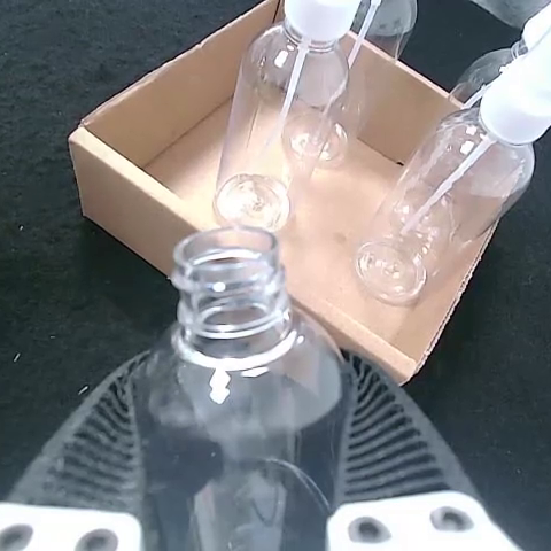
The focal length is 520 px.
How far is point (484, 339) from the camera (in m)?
0.250
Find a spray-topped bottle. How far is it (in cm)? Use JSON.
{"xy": [294, 71], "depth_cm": 17.5}
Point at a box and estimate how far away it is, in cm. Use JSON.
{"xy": [146, 152], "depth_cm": 24.6}
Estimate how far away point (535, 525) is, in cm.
21.3
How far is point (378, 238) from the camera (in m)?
0.257
